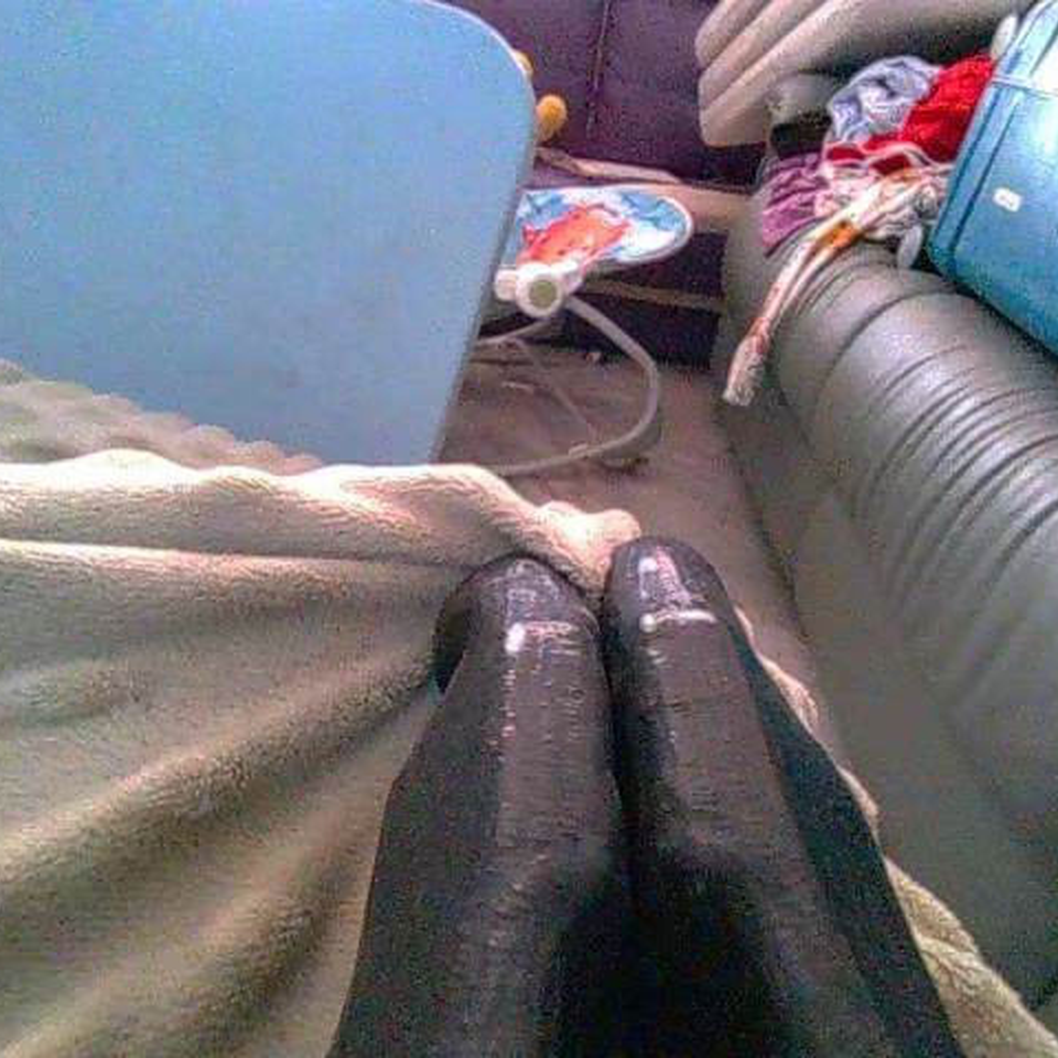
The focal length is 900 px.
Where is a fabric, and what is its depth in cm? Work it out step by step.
Pixel: (884, 89)
Opposite edges: (839, 140), (919, 60)
Apparent size = √((919 - 839)² + (140 - 60)²) = 113 px
Real size ≈ 14.7 cm
Distance from the camera = focal length · real size / apparent size = 900 · 14.7 / 113 = 117.1 cm
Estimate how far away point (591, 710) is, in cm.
6.7
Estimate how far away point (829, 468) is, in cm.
90.6
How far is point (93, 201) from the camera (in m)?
0.317
